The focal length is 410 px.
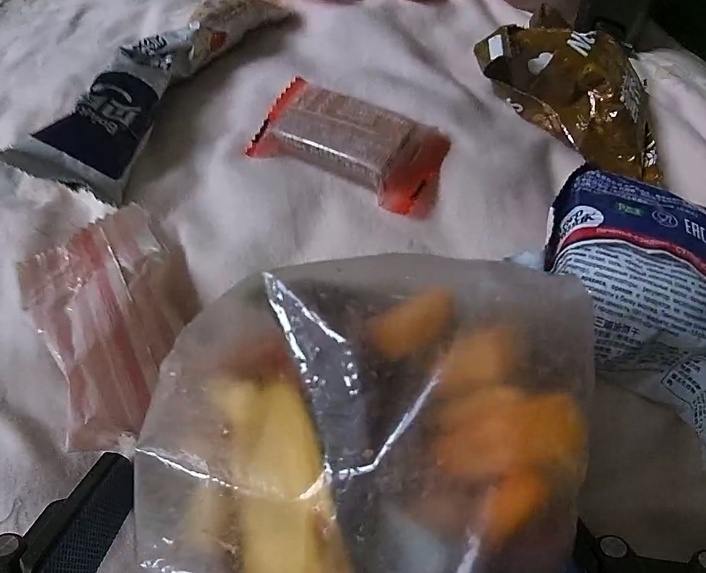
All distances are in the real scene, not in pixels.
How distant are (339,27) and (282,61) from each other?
33mm

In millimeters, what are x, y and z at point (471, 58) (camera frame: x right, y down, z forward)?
(52, -99, 154)

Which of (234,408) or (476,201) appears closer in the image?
(234,408)

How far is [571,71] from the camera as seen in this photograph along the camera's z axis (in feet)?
0.36

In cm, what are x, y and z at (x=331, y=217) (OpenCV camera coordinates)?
(-0.6, -2.0, 11.7)

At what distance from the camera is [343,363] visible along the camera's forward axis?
5.7 centimetres

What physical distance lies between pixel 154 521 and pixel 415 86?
153 millimetres

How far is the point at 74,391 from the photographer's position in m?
0.08

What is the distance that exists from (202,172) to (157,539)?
110 mm

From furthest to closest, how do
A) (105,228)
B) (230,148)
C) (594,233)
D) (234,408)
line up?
(230,148) > (105,228) > (594,233) > (234,408)

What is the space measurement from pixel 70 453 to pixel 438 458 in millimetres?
98

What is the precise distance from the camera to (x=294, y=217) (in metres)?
0.12

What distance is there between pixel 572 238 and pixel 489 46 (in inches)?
2.67

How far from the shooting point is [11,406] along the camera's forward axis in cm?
8.9

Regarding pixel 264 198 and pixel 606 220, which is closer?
pixel 606 220

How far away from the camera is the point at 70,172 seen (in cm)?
10.7

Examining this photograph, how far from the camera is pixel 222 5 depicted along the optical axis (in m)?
0.14

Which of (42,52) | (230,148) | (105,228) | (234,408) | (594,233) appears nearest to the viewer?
(234,408)

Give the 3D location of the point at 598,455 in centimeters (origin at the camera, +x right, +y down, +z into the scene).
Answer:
(6.4, 4.0, 8.6)

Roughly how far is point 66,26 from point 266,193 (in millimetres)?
270

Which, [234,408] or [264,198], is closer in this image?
[234,408]

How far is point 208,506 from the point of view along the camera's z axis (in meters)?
0.06

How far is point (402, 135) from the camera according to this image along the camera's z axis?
0.381 ft
